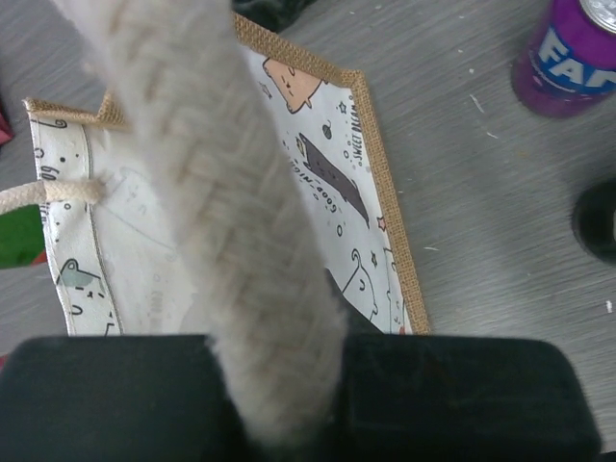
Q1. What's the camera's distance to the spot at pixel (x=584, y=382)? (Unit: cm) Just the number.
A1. 26.6

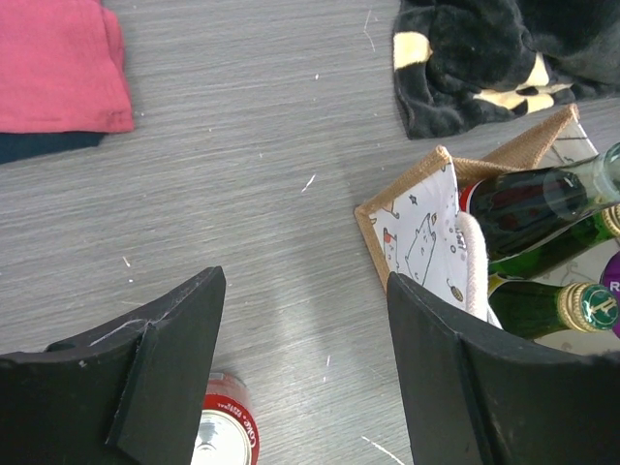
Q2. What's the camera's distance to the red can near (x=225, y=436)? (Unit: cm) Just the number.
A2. 22.3

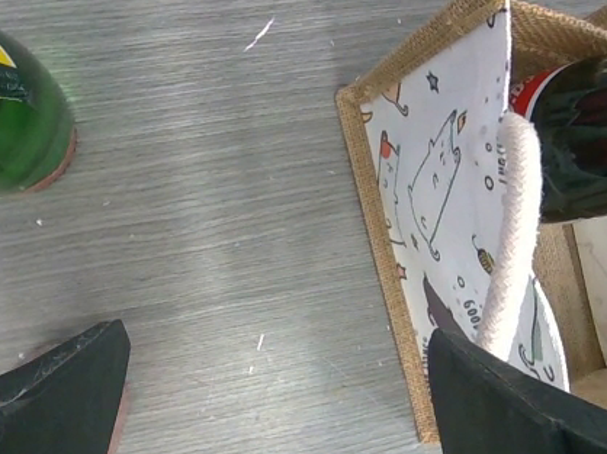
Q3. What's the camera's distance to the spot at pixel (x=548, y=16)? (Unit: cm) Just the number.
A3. 19.5

